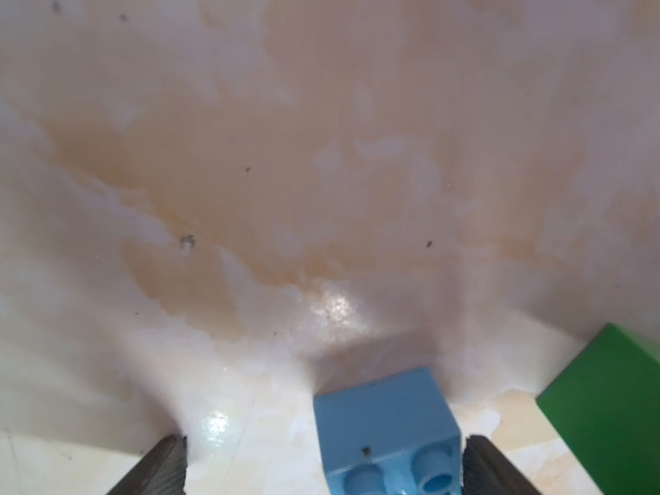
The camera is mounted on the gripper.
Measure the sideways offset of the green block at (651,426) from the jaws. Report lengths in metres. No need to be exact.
Right 0.08 m.
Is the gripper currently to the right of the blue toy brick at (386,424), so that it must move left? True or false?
False.
